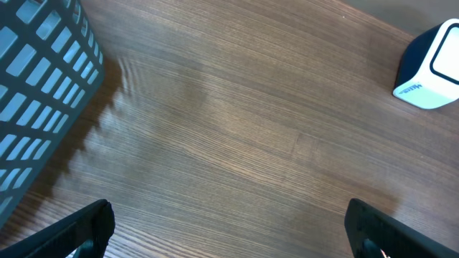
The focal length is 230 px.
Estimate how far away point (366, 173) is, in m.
0.390
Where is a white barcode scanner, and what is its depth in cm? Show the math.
Location: (427, 78)
Endpoints: (426, 32), (426, 108)
Apparent span = 108 - 32 = 76 px
True span ≈ 13.1 cm
Depth = focal length * true span / apparent span = 230 * 13.1 / 76 = 39.6 cm
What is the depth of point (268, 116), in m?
0.380
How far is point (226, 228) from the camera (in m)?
0.339
